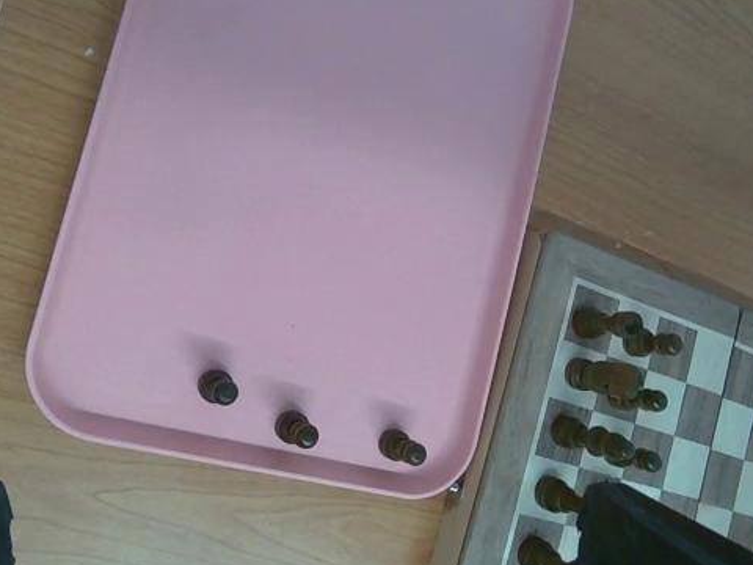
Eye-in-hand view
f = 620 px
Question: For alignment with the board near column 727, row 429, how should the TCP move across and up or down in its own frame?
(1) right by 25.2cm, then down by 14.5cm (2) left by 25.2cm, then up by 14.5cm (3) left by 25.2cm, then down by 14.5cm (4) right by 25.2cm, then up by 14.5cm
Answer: (1)

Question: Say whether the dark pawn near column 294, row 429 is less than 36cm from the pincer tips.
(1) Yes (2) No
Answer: (1)

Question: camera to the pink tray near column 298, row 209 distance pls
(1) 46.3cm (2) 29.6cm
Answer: (2)

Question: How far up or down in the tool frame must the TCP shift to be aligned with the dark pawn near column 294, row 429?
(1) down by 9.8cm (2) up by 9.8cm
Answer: (1)

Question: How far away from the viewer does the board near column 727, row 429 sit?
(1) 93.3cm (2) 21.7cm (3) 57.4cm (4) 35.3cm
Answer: (4)

